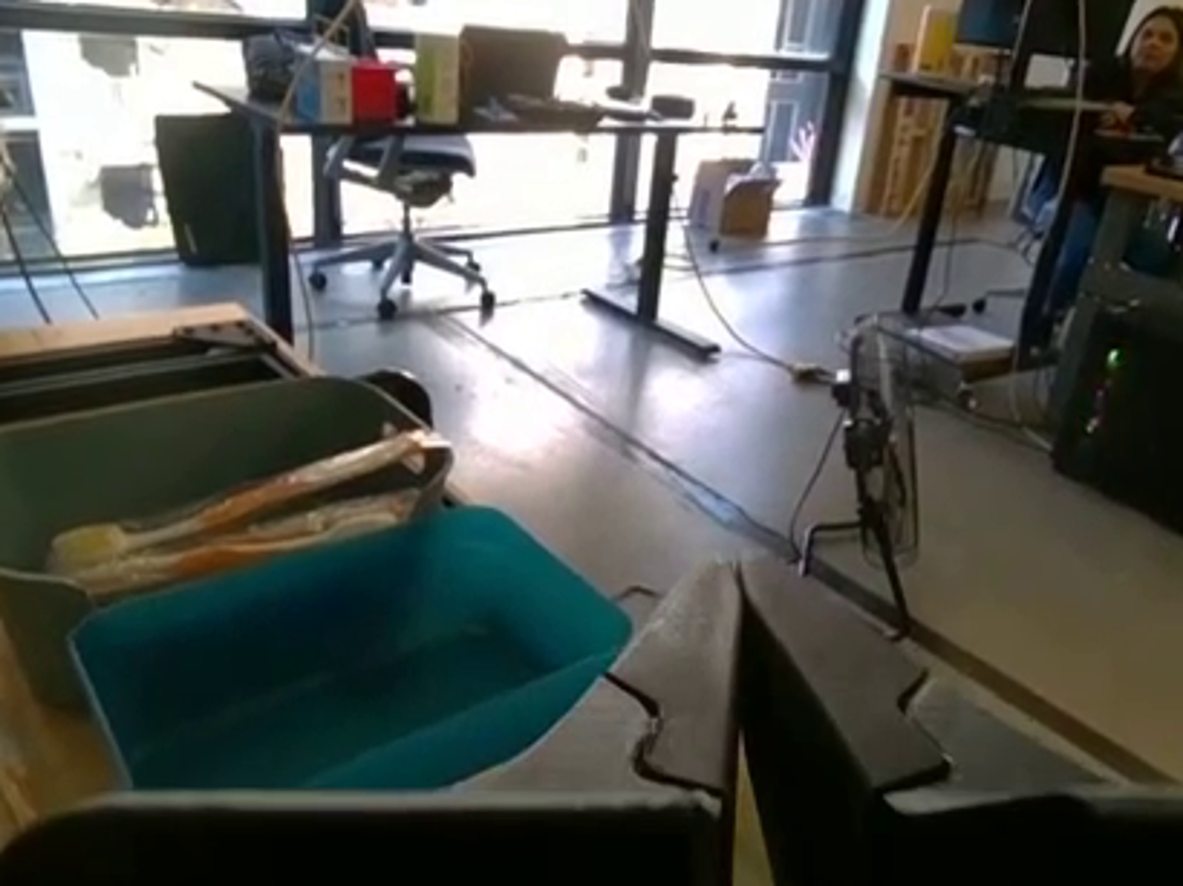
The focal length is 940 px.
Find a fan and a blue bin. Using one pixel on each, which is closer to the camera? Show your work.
Fan: at (875, 382), depth ≈ 192.8 cm
Blue bin: at (373, 662), depth ≈ 43.3 cm
Comparison: 43.3 < 192.8
Closer: blue bin
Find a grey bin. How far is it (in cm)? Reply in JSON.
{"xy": [116, 463], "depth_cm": 46.8}
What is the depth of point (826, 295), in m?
4.069
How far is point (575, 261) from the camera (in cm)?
399.5
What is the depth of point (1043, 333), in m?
3.143
